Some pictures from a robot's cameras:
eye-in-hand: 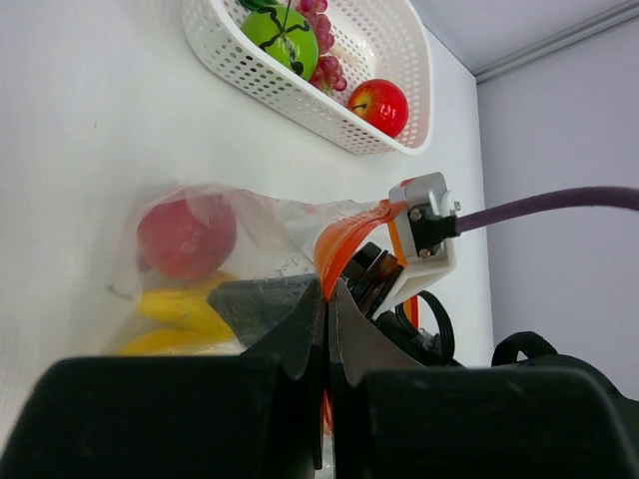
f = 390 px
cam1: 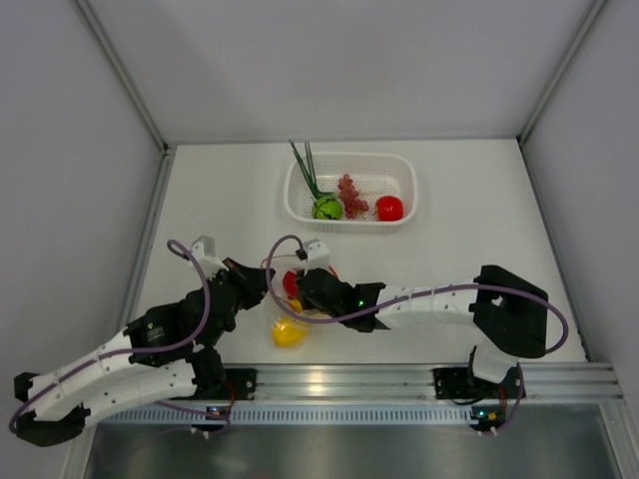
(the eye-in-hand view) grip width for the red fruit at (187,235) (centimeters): 8
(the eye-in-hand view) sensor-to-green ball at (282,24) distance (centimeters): 36
